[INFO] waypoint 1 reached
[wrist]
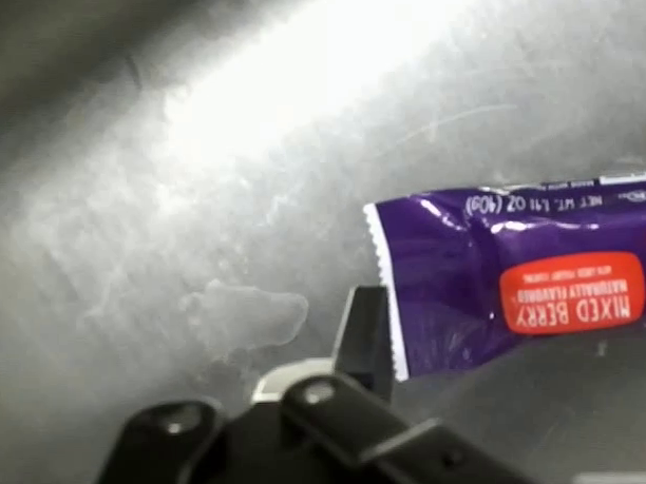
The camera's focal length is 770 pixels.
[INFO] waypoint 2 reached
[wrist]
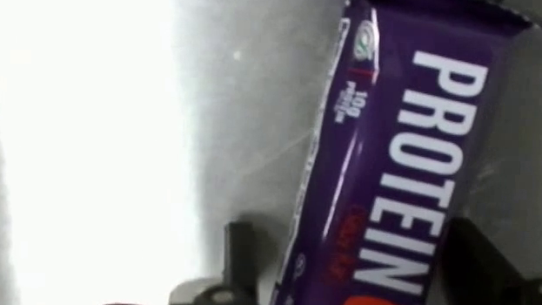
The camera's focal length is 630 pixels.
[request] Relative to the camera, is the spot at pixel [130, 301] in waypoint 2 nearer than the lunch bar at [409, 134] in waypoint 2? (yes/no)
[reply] No.
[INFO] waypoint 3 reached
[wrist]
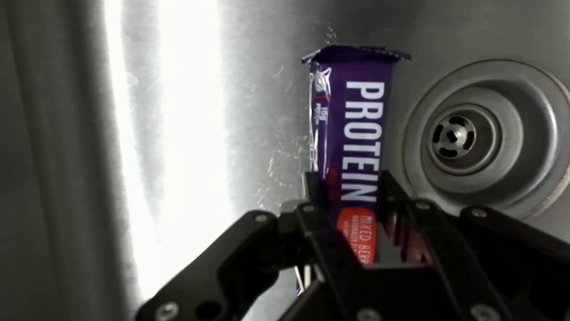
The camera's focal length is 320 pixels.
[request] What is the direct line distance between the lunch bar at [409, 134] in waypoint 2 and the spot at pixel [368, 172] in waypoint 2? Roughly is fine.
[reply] Roughly 1 cm.
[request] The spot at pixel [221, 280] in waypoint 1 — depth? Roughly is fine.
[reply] It's about 23 cm away.
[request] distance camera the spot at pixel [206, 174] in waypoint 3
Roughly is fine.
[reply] It's 22 cm away.
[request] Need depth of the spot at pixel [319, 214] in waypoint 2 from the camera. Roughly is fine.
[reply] The camera is 15 cm from the spot at pixel [319, 214] in waypoint 2.
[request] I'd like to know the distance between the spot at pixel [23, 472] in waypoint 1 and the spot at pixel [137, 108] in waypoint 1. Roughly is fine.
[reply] Somewhere around 10 cm.
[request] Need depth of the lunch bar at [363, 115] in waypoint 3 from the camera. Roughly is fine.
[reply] 14 cm or so.
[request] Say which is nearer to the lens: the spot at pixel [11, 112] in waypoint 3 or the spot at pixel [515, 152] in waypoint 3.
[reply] Going with the spot at pixel [11, 112] in waypoint 3.
